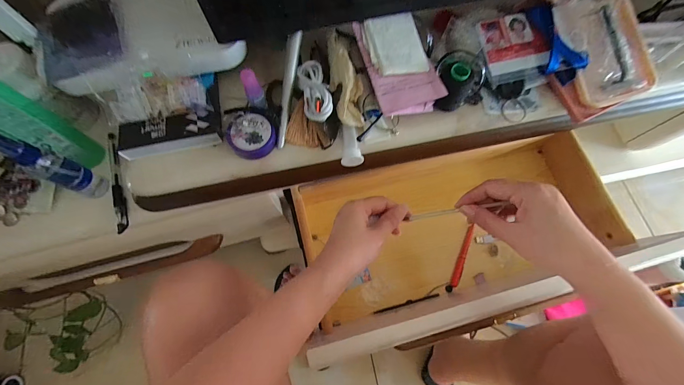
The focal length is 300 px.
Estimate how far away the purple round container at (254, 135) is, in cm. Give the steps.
Edge pixels: (225, 135), (277, 135)
True size across the line of sight ≈ 5.8 cm
Size in the image = 277 - 225 = 52 px
Depth = focal length × true size / size in the image = 300 × 5.8 / 52 = 33.5 cm
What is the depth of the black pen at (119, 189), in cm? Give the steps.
Edge pixels: (111, 132), (123, 232)
True size across the line of sight ≈ 13.3 cm
Size in the image = √((123 - 111)² + (232 - 132)²) = 101 px
Depth = focal length × true size / size in the image = 300 × 13.3 / 101 = 39.5 cm
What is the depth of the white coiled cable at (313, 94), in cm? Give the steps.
Edge pixels: (308, 60), (322, 122)
True size across the line of sight ≈ 6.8 cm
Size in the image = √((322 - 308)² + (122 - 60)²) = 64 px
Depth = focal length × true size / size in the image = 300 × 6.8 / 64 = 31.9 cm
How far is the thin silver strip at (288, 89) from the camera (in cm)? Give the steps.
Edge pixels: (295, 32), (277, 148)
True size across the line of sight ≈ 13.1 cm
Size in the image = √((295 - 277)² + (148 - 32)²) = 117 px
Depth = focal length × true size / size in the image = 300 × 13.1 / 117 = 33.6 cm
